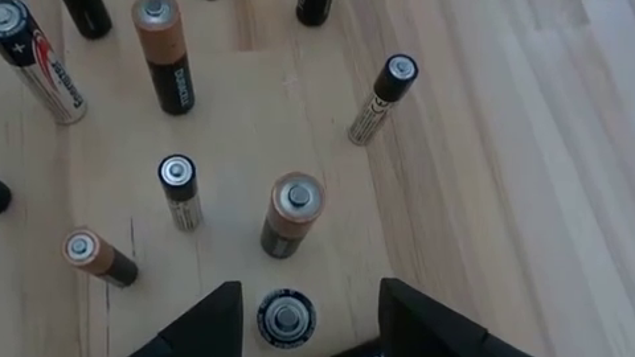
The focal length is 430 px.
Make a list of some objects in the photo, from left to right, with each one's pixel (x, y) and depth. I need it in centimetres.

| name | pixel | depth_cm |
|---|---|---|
| copper and black battery | [84, 249] | 10.9 |
| copper and black battery | [177, 175] | 11.5 |
| black and silver battery | [286, 319] | 10.0 |
| copper and black battery | [298, 198] | 10.9 |
| copper and black battery | [400, 72] | 12.8 |

